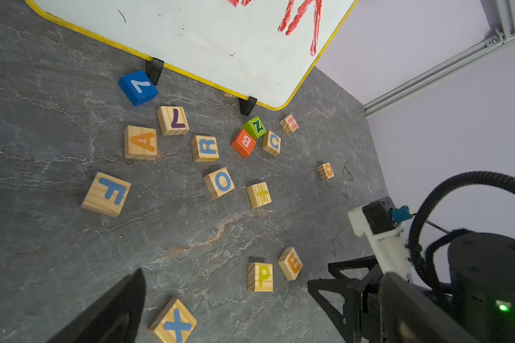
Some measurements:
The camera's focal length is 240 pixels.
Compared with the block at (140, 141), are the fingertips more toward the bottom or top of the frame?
bottom

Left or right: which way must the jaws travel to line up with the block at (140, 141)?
left

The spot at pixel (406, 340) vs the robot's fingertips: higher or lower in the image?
lower

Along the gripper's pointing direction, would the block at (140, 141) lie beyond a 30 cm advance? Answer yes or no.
no

